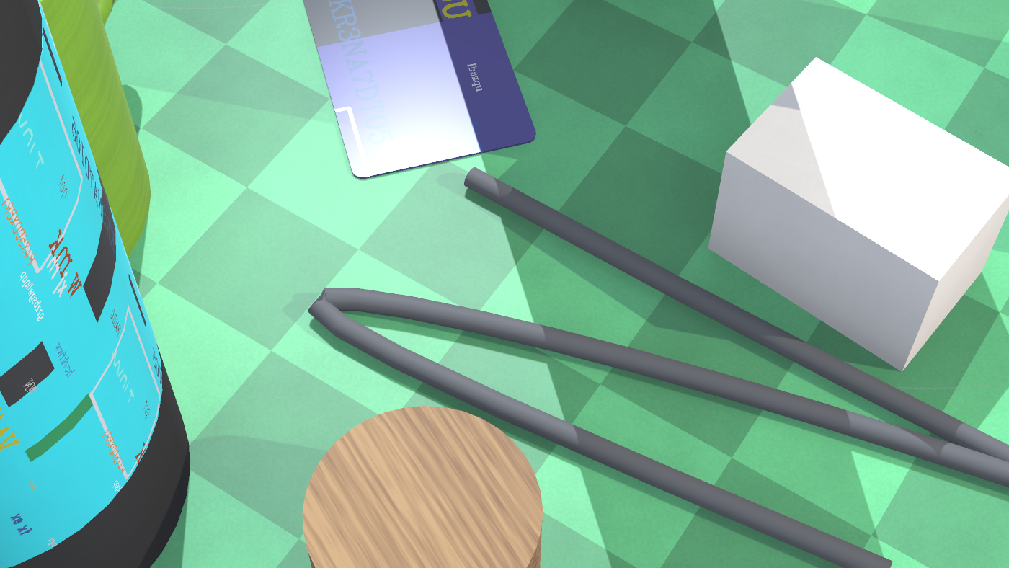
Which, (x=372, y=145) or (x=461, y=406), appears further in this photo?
(x=372, y=145)

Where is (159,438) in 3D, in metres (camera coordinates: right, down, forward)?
(-0.079, 0.035, 0.367)

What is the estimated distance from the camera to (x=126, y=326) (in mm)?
333

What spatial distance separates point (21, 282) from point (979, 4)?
320 mm

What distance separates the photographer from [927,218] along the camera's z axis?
39.1 cm

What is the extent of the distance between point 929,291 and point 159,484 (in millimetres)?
189

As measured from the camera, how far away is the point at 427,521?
35.7cm

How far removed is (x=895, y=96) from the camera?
1.536 ft

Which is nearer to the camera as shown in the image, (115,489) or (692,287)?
(115,489)

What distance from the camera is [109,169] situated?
0.41m

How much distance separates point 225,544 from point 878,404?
0.17m

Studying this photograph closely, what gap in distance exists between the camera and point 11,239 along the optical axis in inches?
10.79

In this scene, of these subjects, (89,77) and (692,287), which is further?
(692,287)

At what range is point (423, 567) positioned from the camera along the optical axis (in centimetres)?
35.1

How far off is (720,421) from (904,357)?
1.99 inches

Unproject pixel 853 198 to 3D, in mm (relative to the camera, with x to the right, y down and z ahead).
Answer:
(86, -21, 395)

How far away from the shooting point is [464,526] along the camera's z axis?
0.36 m
